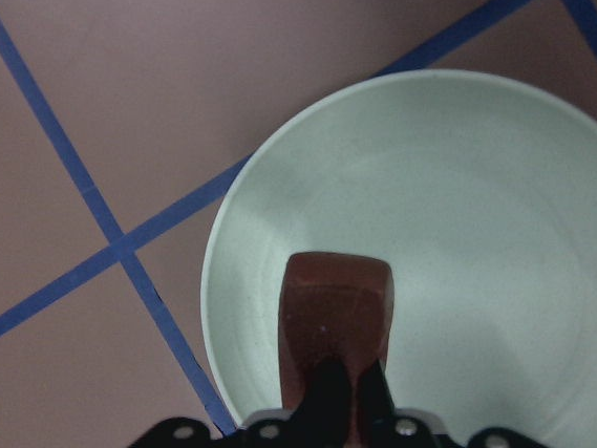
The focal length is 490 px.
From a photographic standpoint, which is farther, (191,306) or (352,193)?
(191,306)

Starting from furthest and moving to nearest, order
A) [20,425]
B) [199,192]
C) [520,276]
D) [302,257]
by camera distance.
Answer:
[20,425] > [199,192] > [520,276] > [302,257]

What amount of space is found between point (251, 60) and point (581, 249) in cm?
17.1

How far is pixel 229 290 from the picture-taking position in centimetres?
22.6

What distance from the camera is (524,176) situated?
0.207m

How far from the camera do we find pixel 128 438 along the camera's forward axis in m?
0.265

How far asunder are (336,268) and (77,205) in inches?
6.51

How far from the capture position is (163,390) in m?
0.258

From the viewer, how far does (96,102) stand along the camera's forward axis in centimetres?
24.6

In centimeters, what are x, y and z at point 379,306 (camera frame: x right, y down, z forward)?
(2.4, 2.5, 14.6)

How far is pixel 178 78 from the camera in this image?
236 mm

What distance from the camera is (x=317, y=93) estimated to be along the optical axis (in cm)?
22.5

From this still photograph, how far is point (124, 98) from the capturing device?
0.797 feet

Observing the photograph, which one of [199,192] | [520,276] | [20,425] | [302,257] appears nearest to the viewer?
[302,257]

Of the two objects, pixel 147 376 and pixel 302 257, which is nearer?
pixel 302 257

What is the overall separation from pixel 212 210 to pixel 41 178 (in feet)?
0.312

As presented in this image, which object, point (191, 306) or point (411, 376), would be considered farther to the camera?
point (191, 306)

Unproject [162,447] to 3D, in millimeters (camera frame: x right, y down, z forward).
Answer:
(-30, 49, 107)

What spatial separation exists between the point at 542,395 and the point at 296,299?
0.141 meters

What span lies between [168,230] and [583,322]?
19.8cm

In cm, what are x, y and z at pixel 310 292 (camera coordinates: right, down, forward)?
(0.4, 2.1, 14.9)

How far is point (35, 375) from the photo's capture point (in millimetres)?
272

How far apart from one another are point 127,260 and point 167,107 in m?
0.081
